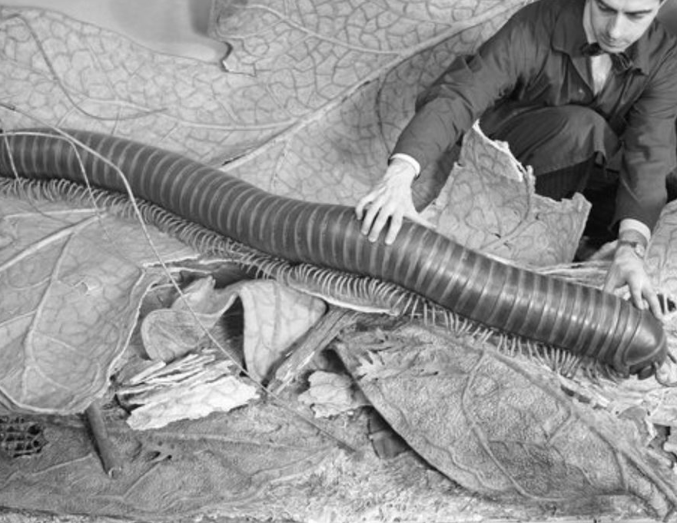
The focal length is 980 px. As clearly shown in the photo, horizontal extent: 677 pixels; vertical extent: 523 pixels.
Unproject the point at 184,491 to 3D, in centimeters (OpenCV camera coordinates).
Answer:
(-34, 51, 220)

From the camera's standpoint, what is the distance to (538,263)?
2.77m

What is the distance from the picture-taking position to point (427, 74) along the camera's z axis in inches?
122

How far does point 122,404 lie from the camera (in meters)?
2.43

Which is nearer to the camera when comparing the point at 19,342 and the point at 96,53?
the point at 19,342

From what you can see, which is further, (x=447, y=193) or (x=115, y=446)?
(x=447, y=193)

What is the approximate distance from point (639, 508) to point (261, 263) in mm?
1104

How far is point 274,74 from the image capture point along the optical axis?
3.06m

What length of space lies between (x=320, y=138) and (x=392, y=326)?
803 mm

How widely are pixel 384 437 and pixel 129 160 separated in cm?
113

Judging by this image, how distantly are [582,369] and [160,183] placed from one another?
125 centimetres

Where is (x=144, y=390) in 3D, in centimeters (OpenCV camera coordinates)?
(-48, 32, 242)

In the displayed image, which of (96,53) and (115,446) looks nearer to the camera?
(115,446)

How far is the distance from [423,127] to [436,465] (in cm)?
84

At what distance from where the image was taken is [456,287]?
2444mm

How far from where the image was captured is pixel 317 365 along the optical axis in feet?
8.27

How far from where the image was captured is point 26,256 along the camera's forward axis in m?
2.64

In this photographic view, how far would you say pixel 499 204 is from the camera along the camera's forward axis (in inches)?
110

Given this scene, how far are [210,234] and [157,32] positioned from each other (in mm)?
888

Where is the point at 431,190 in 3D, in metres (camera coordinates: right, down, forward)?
(0.29, -0.22, 3.09)

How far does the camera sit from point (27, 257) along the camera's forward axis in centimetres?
264
